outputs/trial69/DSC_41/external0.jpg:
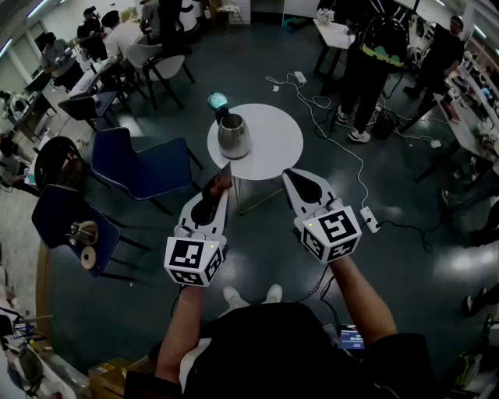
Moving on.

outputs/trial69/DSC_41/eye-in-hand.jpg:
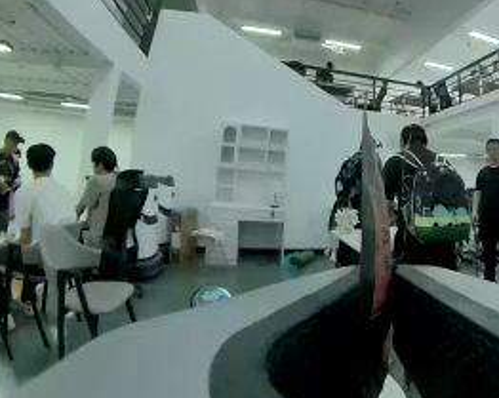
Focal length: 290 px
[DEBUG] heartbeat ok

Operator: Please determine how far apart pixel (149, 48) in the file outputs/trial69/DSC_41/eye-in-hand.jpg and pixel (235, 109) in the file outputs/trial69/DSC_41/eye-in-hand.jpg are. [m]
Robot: About 1.80 metres.
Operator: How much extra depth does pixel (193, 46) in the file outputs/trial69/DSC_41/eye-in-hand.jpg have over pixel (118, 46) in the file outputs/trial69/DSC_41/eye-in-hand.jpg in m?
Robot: About 0.95 metres.
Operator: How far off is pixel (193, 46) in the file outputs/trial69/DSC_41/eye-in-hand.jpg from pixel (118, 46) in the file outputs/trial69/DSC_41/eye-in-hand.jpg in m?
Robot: About 1.35 metres.
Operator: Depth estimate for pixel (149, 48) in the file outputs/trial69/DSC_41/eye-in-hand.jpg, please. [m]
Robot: About 4.67 metres.
